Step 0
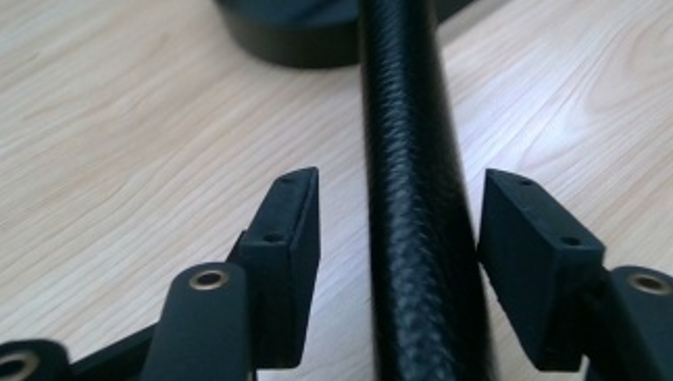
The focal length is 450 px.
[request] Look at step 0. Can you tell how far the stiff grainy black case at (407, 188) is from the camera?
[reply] The distance between the lens and the stiff grainy black case at (407, 188) is 3.8 inches.
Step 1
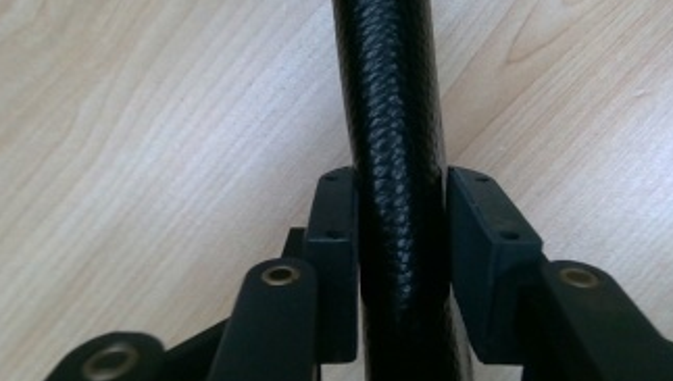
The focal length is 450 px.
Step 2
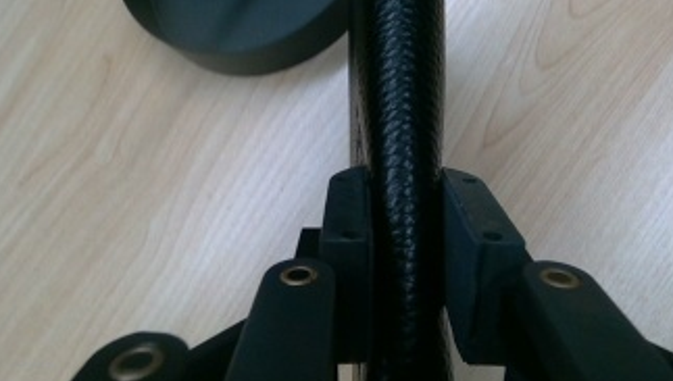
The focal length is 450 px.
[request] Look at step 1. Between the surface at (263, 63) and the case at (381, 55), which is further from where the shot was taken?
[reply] Between the case at (381, 55) and the surface at (263, 63), the more distant from the lens is the surface at (263, 63).
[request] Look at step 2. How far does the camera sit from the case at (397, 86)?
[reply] Relative to the camera, the case at (397, 86) sits at a depth of 3.8 inches.
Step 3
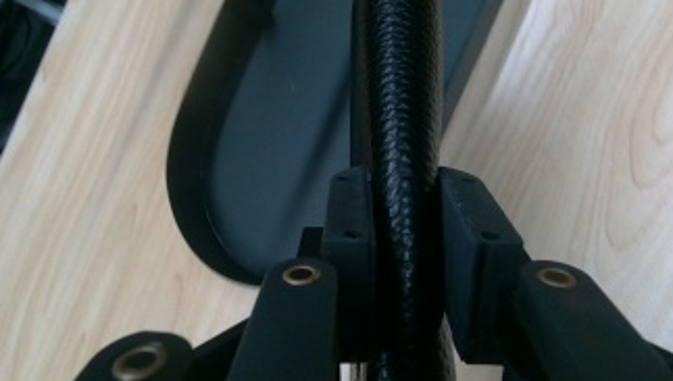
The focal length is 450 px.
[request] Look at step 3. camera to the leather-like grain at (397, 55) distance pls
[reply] The distance from the camera to the leather-like grain at (397, 55) comes out to 3.9 inches.
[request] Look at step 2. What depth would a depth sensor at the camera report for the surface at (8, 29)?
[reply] The camera is separated from the surface at (8, 29) by 12.2 inches.
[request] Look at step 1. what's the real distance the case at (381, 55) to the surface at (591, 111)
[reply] The Euclidean distance from the case at (381, 55) to the surface at (591, 111) measures 4.4 inches.
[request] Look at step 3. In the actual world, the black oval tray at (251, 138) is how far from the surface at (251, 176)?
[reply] The black oval tray at (251, 138) and the surface at (251, 176) sit about 1.0 inches from each other.
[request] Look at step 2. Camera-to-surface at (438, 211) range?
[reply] The surface at (438, 211) lies at roughly 3.8 inches from the camera.
